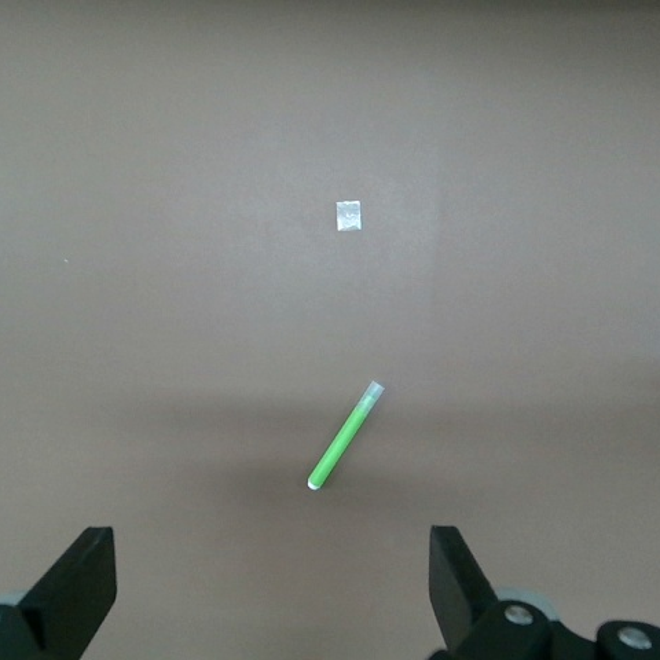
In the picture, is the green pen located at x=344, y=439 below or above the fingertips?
The green pen located at x=344, y=439 appears above the fingertips in the picture.
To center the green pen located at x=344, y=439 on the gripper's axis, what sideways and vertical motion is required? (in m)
The gripper should go 0.049 metres right and 0.080 metres down.
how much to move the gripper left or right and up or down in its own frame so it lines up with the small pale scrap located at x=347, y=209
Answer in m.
Shift 0.051 metres right and 0.157 metres up.
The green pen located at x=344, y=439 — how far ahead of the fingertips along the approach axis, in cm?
The green pen located at x=344, y=439 is 38.8 centimetres ahead.
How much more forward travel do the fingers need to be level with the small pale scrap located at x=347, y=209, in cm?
I'd say 39.7 centimetres.
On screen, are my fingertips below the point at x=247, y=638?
No.
